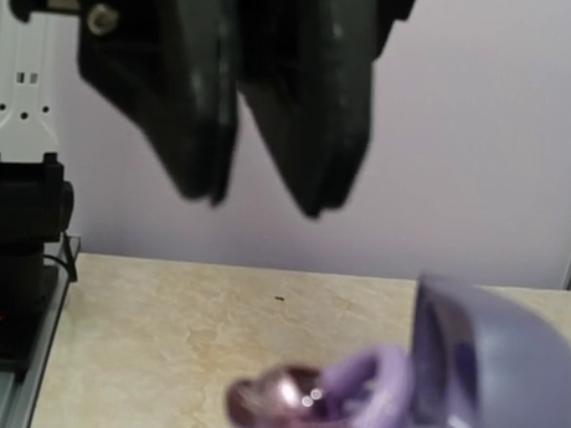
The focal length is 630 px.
Taking 90 cm as the threshold, is the surface at 153,324 beyond it from the camera? Answer yes or no. no
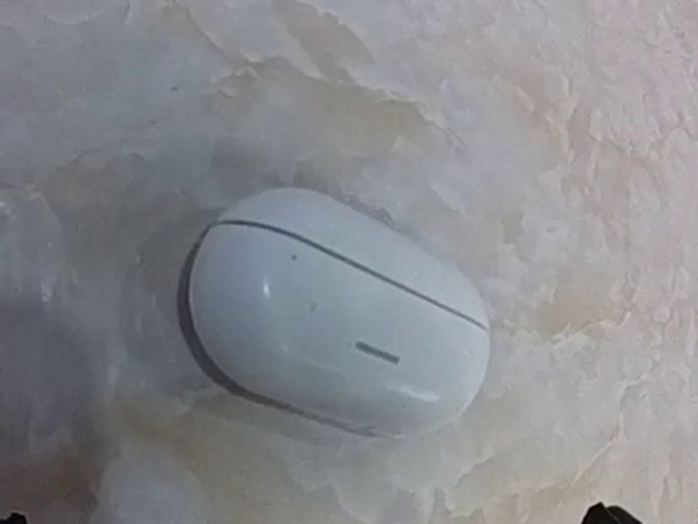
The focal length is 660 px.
Taking 30 cm as the threshold, is the surface at 206,389 beyond it from the camera? Answer yes or no. no
